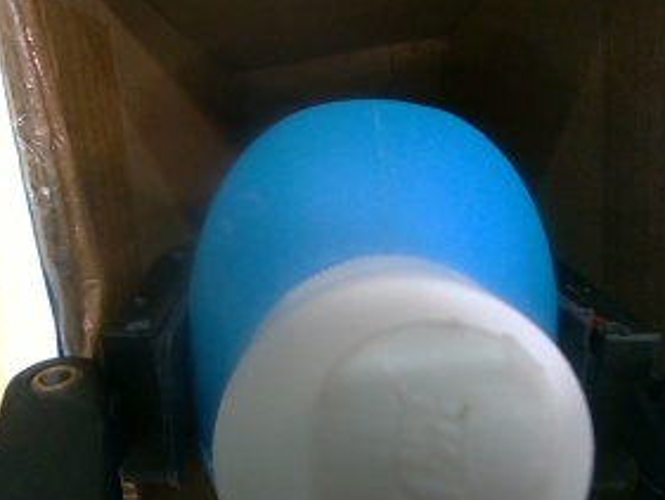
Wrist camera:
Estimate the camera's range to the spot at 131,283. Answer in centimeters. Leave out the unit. 8.1
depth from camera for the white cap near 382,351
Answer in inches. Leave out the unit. 2.2
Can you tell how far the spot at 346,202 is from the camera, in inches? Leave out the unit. 3.0
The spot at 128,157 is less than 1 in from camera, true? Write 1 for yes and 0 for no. 0
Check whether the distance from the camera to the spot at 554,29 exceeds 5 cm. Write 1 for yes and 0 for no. 1
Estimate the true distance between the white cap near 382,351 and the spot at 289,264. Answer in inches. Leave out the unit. 0.9
